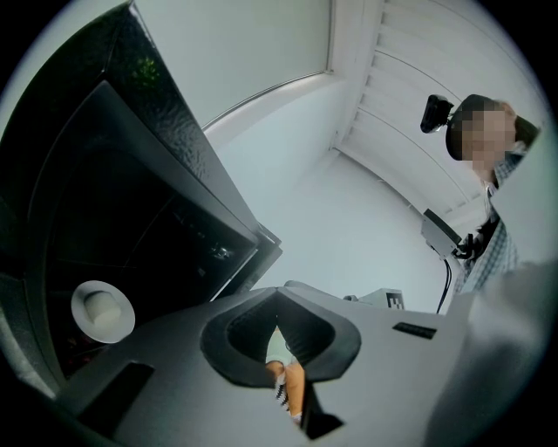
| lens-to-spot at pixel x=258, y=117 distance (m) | 0.553 |
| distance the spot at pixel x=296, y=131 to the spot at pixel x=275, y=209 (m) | 0.810 |
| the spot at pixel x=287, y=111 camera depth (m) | 0.620 |
